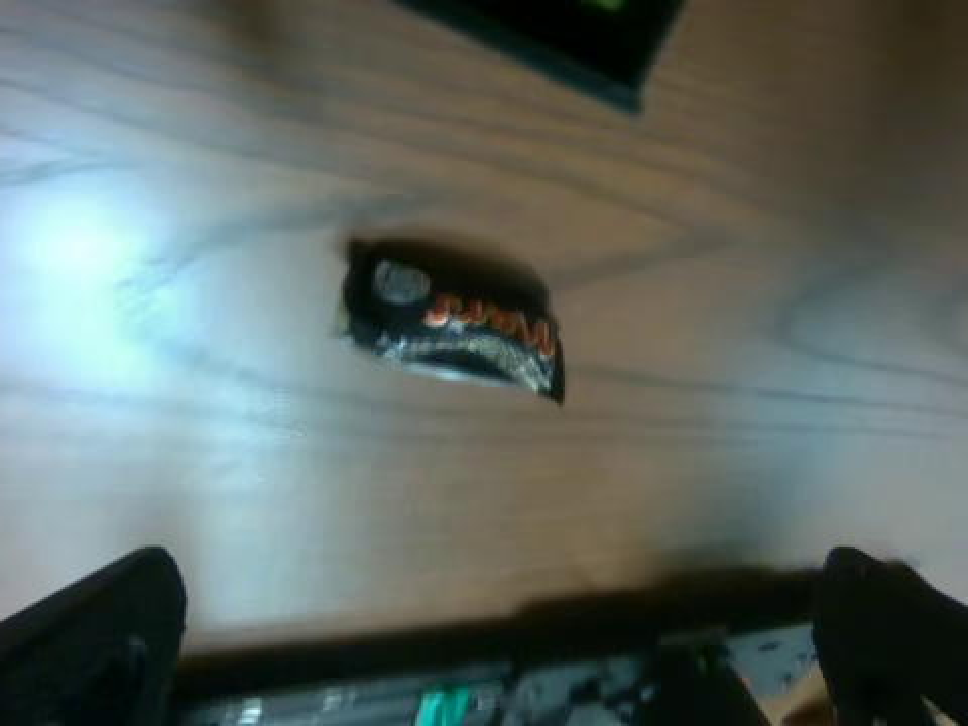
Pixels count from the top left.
Question: Which direction along each gripper axis, and how far, to get the fingertips on the small dark candy at 448,309? Roughly is fine. Don't use digits.
Answer: One centimetre to the left, one centimetre up, eleven centimetres forward.

